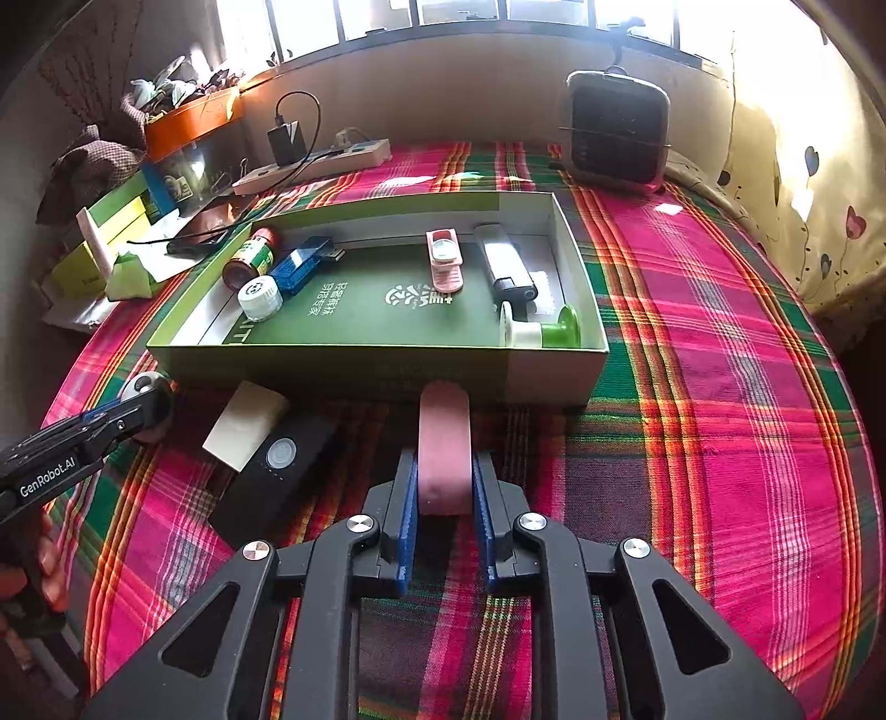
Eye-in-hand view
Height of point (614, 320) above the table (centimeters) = 0.0
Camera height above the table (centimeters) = 12.3
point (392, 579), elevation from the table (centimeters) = 4.6
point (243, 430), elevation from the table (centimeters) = 1.8
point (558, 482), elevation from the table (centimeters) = 0.0
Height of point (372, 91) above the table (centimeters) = 10.3
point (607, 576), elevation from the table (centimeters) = 4.2
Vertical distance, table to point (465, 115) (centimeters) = 4.0
